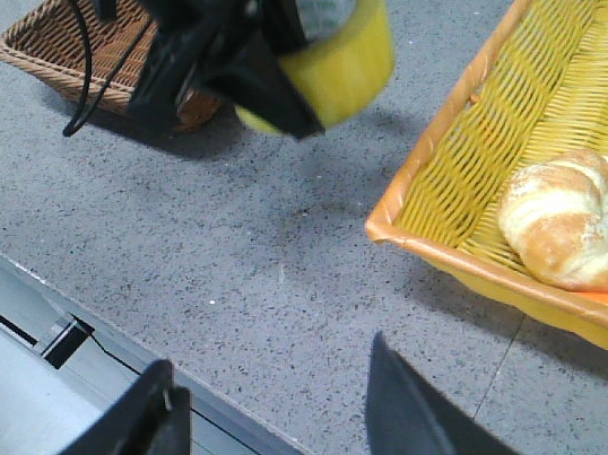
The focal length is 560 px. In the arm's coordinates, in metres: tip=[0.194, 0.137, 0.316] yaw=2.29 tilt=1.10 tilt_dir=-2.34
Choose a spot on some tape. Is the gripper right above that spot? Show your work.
Tape: pixel (342, 70)
Spot straight below the gripper: below the image
Gap right in the image: about 0.030 m
Gap up in the image: about 0.221 m
Image right, in the arm's axes = (cos(yaw), sin(yaw)) = (cos(2.29), sin(2.29)) = (-0.659, 0.752)
Image up, in the arm's axes = (-sin(yaw), cos(yaw)) = (-0.752, -0.659)
Move = gap right * image right + gap up * image up = 0.030 * (-0.659, 0.752) + 0.221 * (-0.752, -0.659) = (-0.186, -0.123) m
Goal = tip + move = (0.194, 0.137) + (-0.186, -0.123) = (0.008, 0.014) m
Length of the move = sqrt((-0.186)^2 + (-0.123)^2) = 0.223 m
Lined up (within 0.02 m)? 0.223 >= 0.02, so no
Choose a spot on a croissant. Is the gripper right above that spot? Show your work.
Croissant: pixel (562, 201)
Spot straight below the gripper: below the image
Gap right in the image: about 0.139 m
Gap up in the image: about 0.168 m
Image right, in the arm's axes = (cos(yaw), sin(yaw)) = (cos(2.29), sin(2.29)) = (-0.659, 0.752)
Image up, in the arm's axes = (-sin(yaw), cos(yaw)) = (-0.752, -0.659)
Move = gap right * image right + gap up * image up = 0.139 * (-0.659, 0.752) + 0.168 * (-0.752, -0.659) = (-0.218, -0.006) m
Goal = tip + move = (0.194, 0.137) + (-0.218, -0.006) = (-0.024, 0.131) m
Length of the move = sqrt((-0.218)^2 + (-0.006)^2) = 0.218 m
Lined up (within 0.02 m)? 0.218 >= 0.02, so no
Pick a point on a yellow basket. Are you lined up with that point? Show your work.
Yellow basket: pixel (541, 94)
Spot straight below the gripper: below the image
Gap right in the image: about 0.180 m
Gap up in the image: about 0.313 m
Image right, in the arm's axes = (cos(yaw), sin(yaw)) = (cos(2.29), sin(2.29)) = (-0.659, 0.752)
Image up, in the arm's axes = (-sin(yaw), cos(yaw)) = (-0.752, -0.659)
Move = gap right * image right + gap up * image up = 0.180 * (-0.659, 0.752) + 0.313 * (-0.752, -0.659) = (-0.354, -0.071) m
Goal = tip + move = (0.194, 0.137) + (-0.354, -0.071) = (-0.160, 0.066) m
Length of the move = sqrt((-0.354)^2 + (-0.071)^2) = 0.361 m
Lined up (within 0.02 m)? 0.361 >= 0.02, so no
